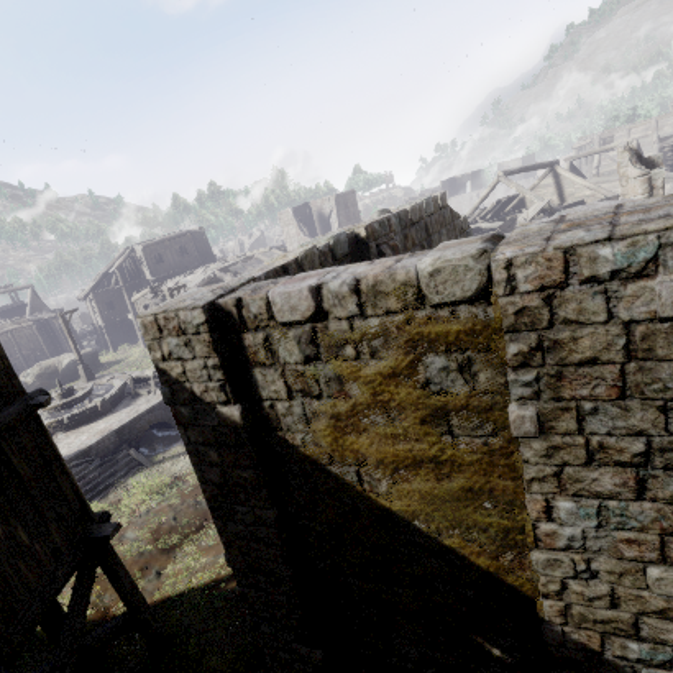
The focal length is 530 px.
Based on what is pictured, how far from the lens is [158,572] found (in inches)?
580

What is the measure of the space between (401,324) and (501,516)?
2.39m

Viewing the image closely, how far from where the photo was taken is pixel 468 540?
6.16 meters

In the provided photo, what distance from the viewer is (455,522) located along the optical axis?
6092 mm

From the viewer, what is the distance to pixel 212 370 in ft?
21.9

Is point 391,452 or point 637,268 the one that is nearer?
point 637,268

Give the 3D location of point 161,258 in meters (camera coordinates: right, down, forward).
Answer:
(-17.04, -7.50, 50.67)

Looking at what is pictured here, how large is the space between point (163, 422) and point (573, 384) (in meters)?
23.4

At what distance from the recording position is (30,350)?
158ft

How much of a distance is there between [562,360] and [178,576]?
1347 centimetres

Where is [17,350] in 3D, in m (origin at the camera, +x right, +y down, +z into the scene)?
(-30.73, 1.25, 47.72)

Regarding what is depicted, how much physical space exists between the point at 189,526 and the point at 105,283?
137 feet

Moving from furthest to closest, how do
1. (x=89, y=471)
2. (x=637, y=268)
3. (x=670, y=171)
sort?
(x=670, y=171) > (x=89, y=471) > (x=637, y=268)

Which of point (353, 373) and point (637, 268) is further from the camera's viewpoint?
point (353, 373)

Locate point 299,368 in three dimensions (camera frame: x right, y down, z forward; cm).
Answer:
(-46, 40, 640)

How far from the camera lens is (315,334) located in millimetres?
6122

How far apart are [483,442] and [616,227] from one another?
92.6 inches

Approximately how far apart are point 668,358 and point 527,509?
1.92 metres

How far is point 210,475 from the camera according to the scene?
7.48 meters

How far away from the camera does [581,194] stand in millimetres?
38770

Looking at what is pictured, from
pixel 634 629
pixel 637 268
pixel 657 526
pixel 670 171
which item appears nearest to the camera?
pixel 637 268

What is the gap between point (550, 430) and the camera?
16.2 feet

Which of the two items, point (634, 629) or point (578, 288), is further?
point (634, 629)
